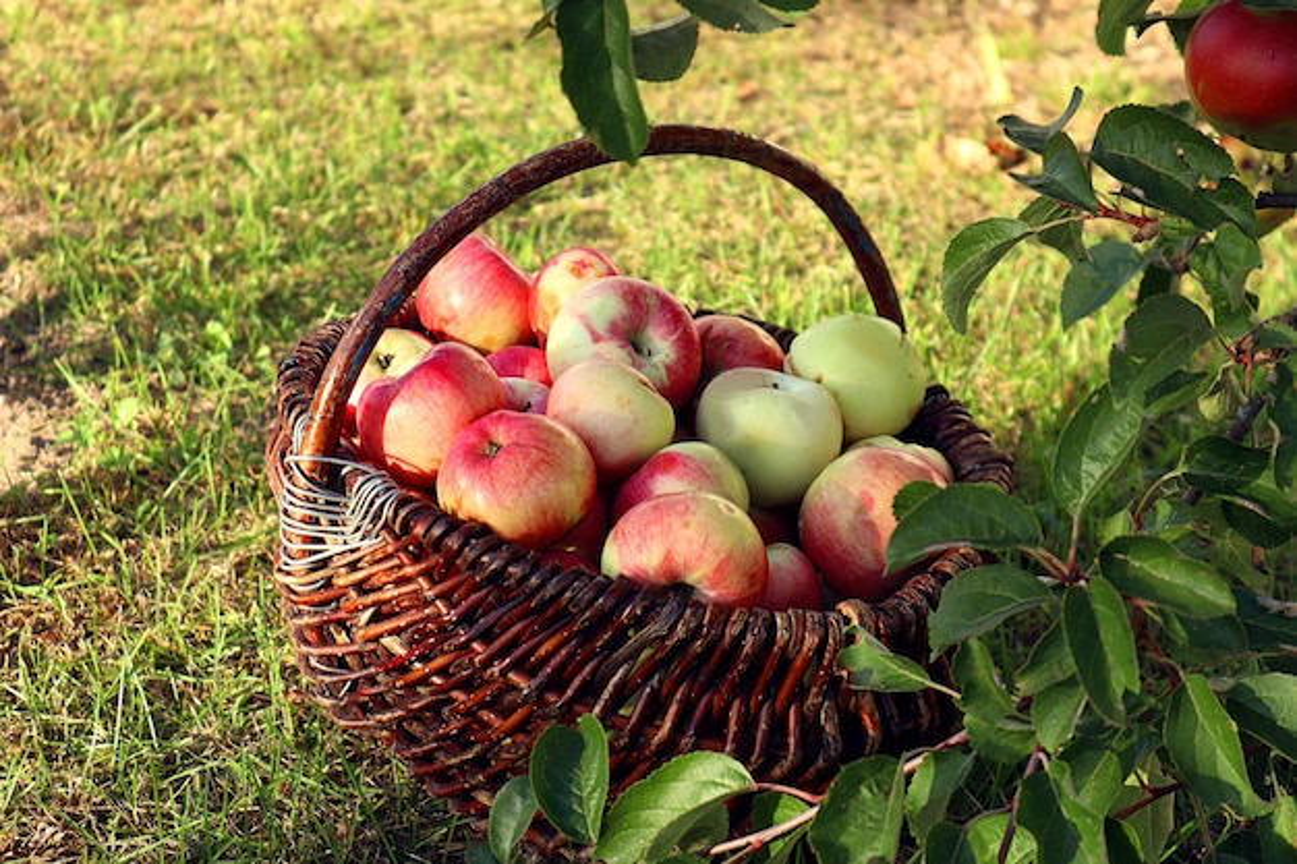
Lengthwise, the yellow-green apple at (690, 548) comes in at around 0.08 m.
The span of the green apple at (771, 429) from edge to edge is 0.08 m.
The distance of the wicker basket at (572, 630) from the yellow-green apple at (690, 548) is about 0.07 m.
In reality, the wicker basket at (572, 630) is 0.34 m wide.
